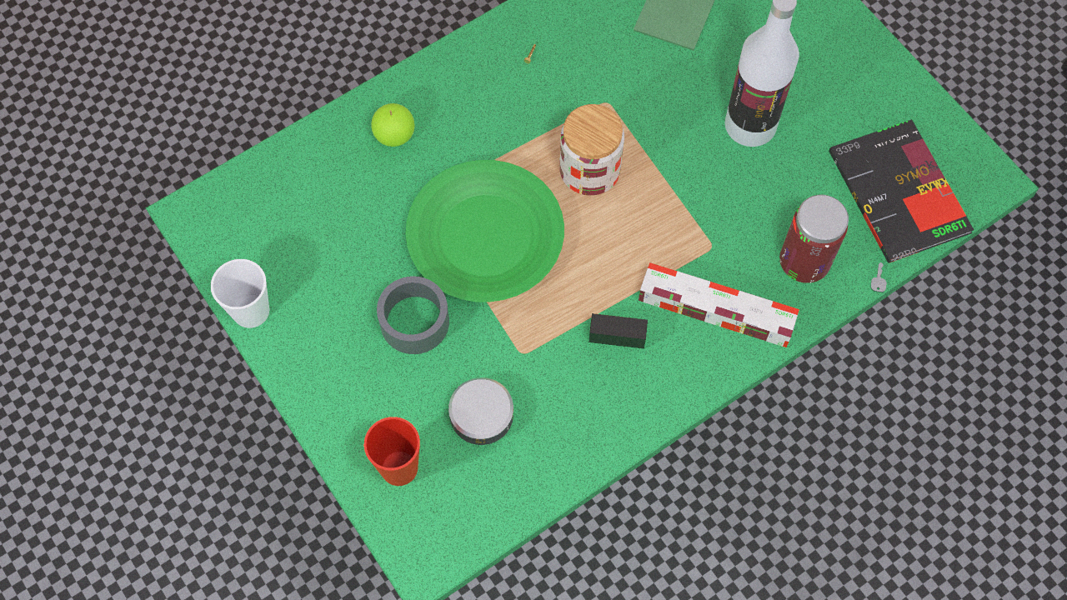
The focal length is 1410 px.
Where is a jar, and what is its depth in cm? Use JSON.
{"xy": [814, 238], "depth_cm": 183.1}
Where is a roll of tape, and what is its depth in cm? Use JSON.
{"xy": [408, 291], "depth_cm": 192.3}
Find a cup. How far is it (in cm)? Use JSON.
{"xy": [393, 449], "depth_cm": 184.1}
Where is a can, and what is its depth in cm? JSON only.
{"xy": [481, 411], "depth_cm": 184.0}
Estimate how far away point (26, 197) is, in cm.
298.0
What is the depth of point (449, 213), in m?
1.99
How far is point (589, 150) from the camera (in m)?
1.90
